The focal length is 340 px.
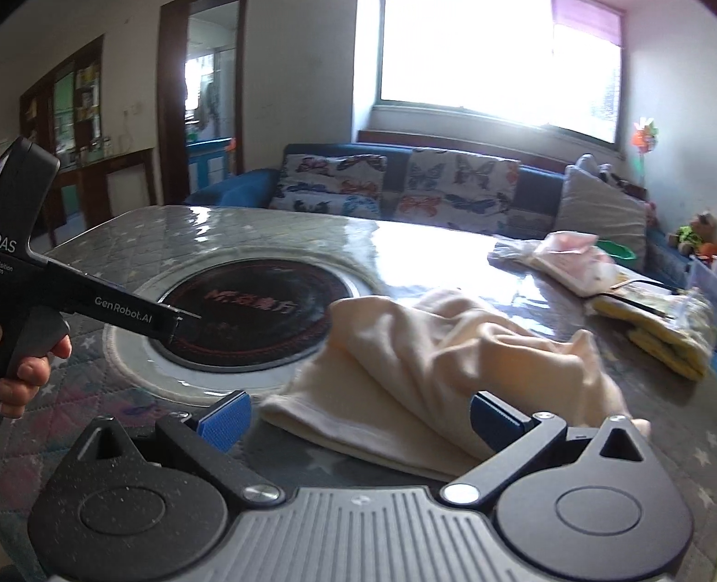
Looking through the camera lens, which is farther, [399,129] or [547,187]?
[399,129]

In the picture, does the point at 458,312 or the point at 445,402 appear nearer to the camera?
the point at 445,402

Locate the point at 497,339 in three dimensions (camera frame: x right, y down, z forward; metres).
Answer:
(0.089, 0.031, 0.205)

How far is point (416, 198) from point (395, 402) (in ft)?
5.56

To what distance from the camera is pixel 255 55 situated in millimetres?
1835

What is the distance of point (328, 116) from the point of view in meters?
1.97

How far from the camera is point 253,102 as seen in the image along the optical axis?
2005 mm

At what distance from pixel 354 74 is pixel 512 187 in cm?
115.7

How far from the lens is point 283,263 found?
0.46 meters

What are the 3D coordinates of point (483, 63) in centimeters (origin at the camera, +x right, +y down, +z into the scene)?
(98.8, -184.2, 215.2)

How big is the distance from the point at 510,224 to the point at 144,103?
294.9cm

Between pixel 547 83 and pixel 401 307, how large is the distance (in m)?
2.89

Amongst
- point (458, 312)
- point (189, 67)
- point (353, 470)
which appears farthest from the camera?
point (189, 67)

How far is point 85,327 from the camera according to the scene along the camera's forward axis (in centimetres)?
30.1

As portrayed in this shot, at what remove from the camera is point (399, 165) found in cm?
184.3

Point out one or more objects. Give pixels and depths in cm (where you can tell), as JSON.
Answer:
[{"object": "crumpled cream garment", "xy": [452, 361], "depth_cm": 20.7}, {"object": "folded yellow cloth", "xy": [658, 334]}]

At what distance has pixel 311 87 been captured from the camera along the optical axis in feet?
6.20

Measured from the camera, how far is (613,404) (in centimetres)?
17.9
